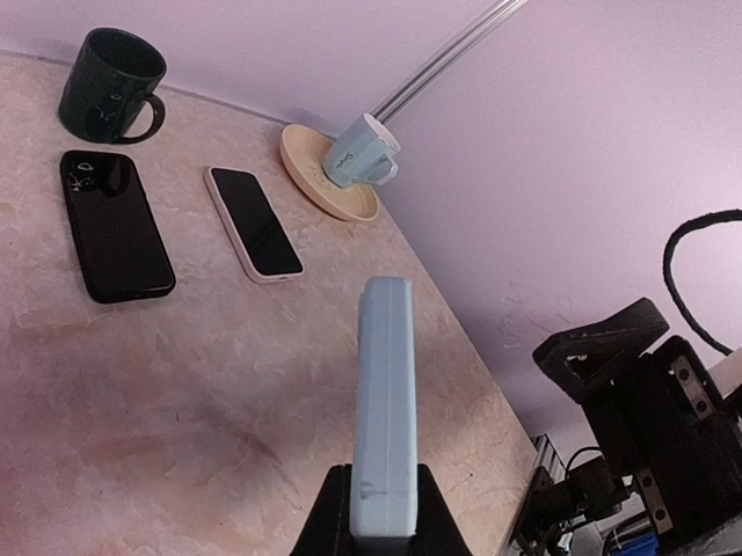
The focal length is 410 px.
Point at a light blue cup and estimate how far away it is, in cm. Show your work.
Location: (362, 154)
Endpoints: (337, 186), (390, 133)
Size in the image = √((390 - 337)² + (186 - 133)²) = 75 px
True size ≈ 12.0 cm
Distance from the camera = focal length · true size / size in the image = 410 · 12.0 / 75 = 65.6 cm
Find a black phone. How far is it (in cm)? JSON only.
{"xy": [114, 226], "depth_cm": 27.8}
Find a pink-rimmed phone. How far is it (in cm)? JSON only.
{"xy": [256, 224], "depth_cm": 42.3}
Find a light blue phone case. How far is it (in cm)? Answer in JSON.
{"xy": [385, 383], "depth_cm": 8.2}
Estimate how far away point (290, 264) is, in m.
0.427
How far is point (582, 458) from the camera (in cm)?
68.3
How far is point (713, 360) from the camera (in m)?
0.533
